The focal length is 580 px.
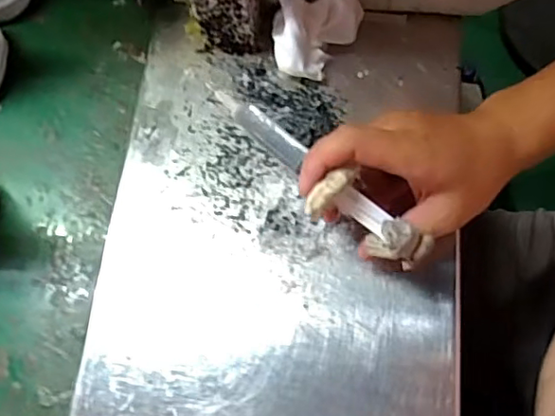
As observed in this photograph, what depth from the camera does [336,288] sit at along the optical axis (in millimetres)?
374

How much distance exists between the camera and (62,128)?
1.522ft

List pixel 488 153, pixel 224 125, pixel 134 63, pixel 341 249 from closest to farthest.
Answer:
pixel 488 153 → pixel 341 249 → pixel 224 125 → pixel 134 63

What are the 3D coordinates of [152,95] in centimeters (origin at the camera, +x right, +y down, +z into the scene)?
(-9.2, -8.3, 43.5)

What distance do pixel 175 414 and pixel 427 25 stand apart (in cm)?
32.5

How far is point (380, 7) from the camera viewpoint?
1.426 feet

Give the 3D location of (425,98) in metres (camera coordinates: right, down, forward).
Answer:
(0.107, -0.079, 0.415)

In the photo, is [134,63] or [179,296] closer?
[179,296]

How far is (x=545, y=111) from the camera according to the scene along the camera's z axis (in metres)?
0.344

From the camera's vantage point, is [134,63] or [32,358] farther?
[134,63]

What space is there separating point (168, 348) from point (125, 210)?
0.100 meters

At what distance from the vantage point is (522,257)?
1.745ft

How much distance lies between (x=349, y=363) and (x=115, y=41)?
0.317 m

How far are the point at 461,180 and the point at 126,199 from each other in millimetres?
225

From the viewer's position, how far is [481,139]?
333 mm

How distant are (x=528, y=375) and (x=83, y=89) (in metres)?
0.454

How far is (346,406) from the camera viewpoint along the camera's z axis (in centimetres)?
34.9

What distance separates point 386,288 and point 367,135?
10.9 centimetres

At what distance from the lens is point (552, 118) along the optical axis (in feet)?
1.118

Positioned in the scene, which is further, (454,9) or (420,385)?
(454,9)

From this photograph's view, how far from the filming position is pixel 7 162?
0.461 metres

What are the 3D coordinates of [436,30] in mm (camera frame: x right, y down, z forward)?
(118, -132, 430)

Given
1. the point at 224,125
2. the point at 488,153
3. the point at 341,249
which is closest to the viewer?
the point at 488,153
